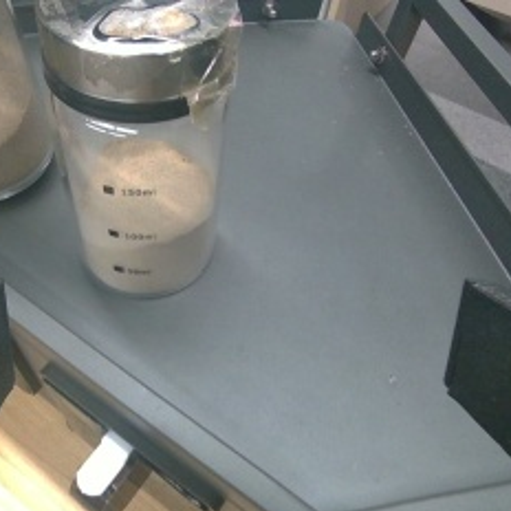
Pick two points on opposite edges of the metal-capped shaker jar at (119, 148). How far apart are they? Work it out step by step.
Real size ≈ 5.0 cm
Edge pixels: (58, 148), (221, 148)
Size in the image = 221 − 58 = 163 px
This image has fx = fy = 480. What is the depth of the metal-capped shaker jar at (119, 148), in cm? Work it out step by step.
Distance = focal length × real size / size in the image = 480 × 5.0 / 163 = 14.7 cm
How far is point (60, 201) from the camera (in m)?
0.218
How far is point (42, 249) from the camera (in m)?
0.204
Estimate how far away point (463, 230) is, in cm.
21.8
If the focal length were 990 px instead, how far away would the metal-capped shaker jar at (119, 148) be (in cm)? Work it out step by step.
Distance = focal length × real size / size in the image = 990 × 5.0 / 163 = 30.4 cm
